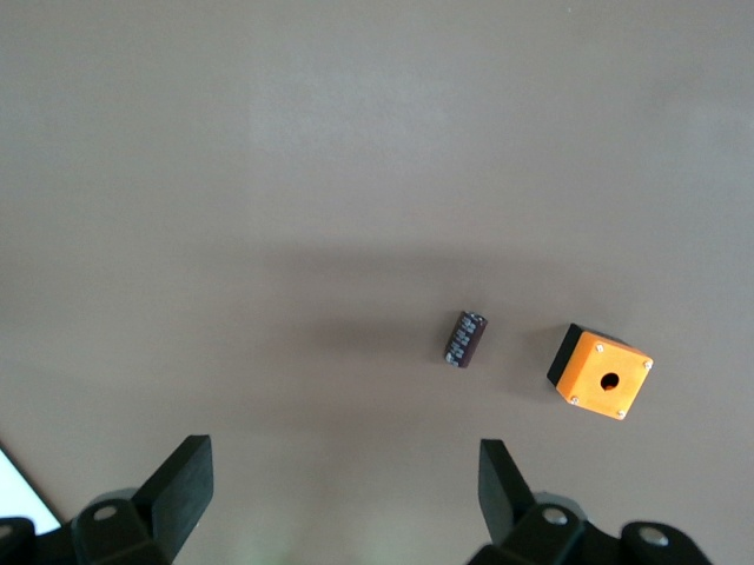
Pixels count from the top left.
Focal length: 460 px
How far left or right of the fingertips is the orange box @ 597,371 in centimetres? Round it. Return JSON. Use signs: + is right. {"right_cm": 25}
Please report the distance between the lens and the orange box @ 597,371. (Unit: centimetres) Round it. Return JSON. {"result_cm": 50}
